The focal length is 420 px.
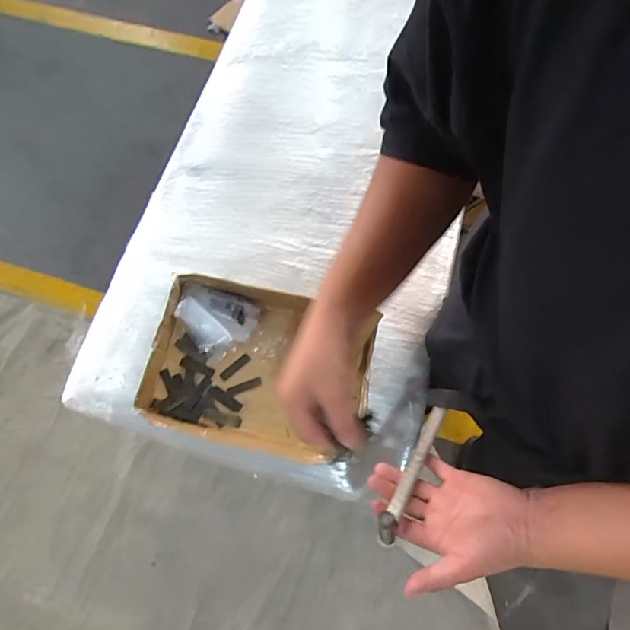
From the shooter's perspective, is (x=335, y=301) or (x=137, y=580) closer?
(x=335, y=301)

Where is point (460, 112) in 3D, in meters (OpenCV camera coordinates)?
(0.106, -0.147, 0.308)

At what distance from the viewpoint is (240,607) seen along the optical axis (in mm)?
1228

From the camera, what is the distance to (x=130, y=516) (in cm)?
132.7

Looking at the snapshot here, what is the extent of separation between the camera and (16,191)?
5.555 ft

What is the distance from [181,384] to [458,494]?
1.486 ft

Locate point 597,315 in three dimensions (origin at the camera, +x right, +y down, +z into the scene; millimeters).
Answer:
(166, 0, 250)

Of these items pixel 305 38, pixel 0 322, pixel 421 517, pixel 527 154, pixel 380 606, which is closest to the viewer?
pixel 527 154

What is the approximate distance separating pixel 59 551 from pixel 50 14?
231.5cm

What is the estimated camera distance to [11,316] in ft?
4.994

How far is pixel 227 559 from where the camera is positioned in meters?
1.244

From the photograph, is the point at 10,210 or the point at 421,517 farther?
the point at 10,210

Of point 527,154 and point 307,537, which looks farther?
point 307,537

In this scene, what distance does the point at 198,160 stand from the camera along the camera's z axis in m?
0.860

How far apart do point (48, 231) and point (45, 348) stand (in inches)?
22.03

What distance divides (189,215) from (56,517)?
3.677 ft

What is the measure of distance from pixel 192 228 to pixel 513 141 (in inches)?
25.50

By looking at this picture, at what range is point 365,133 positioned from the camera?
842 mm

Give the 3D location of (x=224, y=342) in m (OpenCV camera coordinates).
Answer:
(-0.147, 0.045, 0.692)

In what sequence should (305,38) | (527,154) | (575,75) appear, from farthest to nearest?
(305,38), (527,154), (575,75)

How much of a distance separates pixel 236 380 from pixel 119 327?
0.812 ft

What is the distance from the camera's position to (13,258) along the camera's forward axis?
1727 mm

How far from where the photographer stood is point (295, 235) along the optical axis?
0.788 metres
